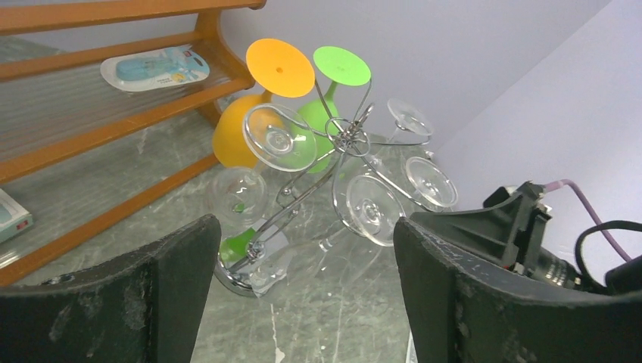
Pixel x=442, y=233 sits 27 centimeters from the camera.
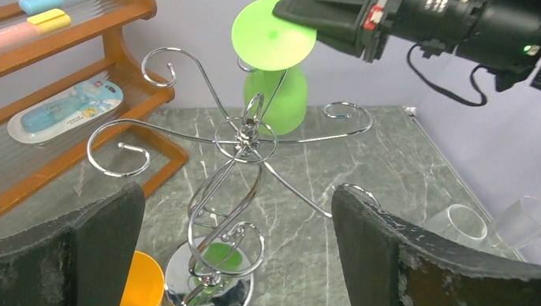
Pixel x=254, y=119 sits 29 centimeters from the camera.
